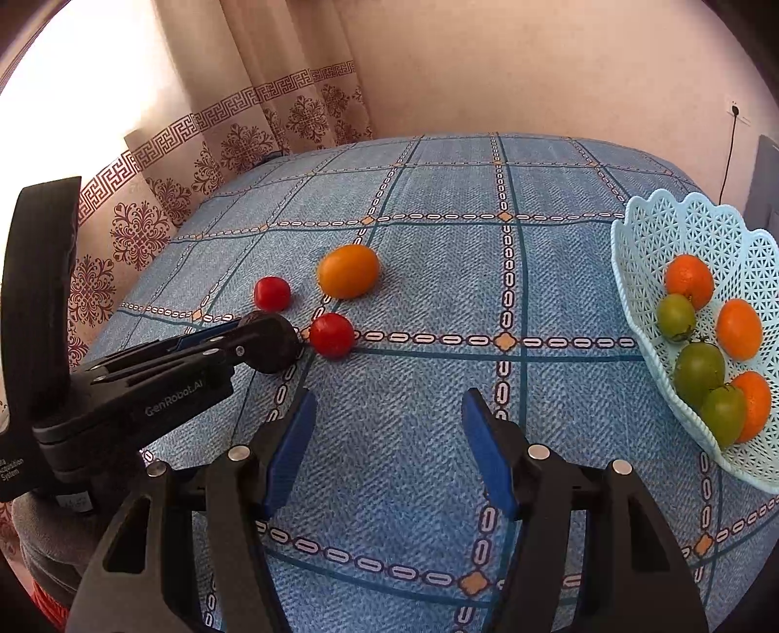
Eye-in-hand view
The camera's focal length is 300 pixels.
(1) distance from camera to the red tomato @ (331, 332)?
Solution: 171 mm
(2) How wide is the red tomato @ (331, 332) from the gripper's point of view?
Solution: 27 mm
